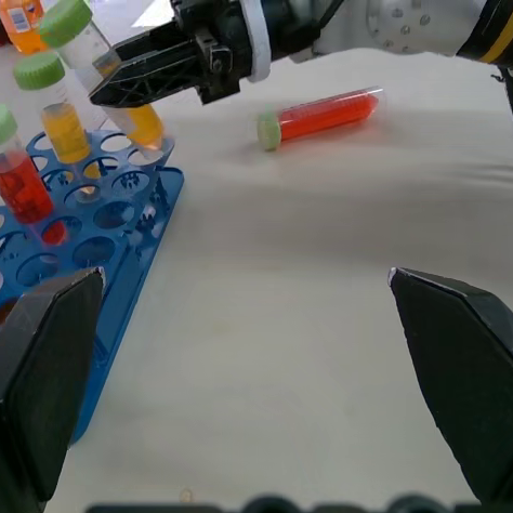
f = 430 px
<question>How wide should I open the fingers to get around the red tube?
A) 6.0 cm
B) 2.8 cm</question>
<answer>B</answer>
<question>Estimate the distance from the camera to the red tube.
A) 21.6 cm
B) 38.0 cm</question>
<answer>B</answer>
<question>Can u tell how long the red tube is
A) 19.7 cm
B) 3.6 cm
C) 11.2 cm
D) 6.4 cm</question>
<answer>C</answer>
